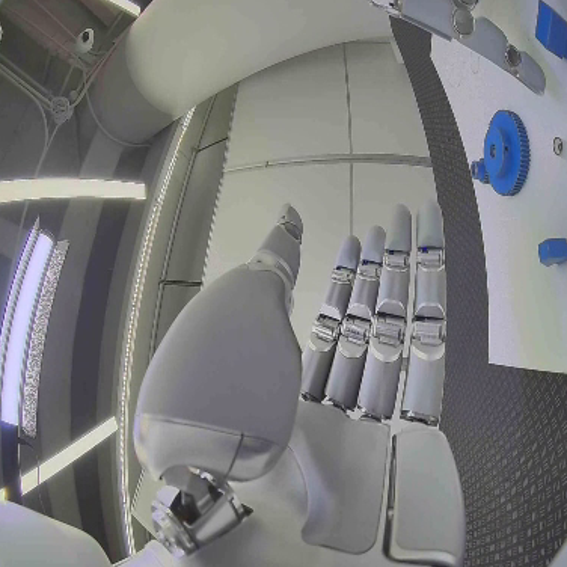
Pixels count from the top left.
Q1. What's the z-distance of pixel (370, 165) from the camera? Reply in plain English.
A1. In camera coordinates, pixel (370, 165) has a depth of 86.4 centimetres.

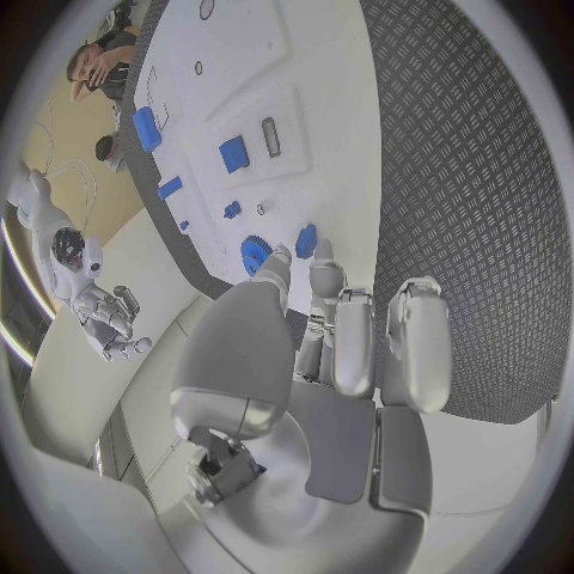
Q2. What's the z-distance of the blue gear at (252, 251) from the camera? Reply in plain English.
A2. In camera coordinates, the blue gear at (252, 251) has a depth of 19.9 centimetres.

